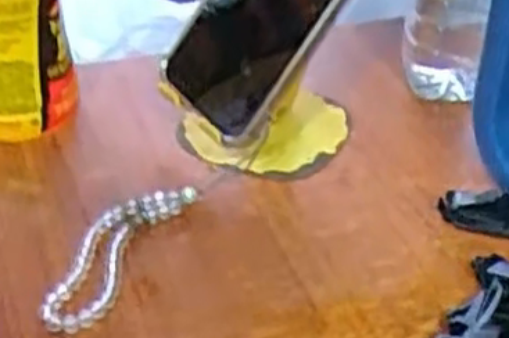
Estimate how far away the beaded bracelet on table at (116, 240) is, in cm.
45.1
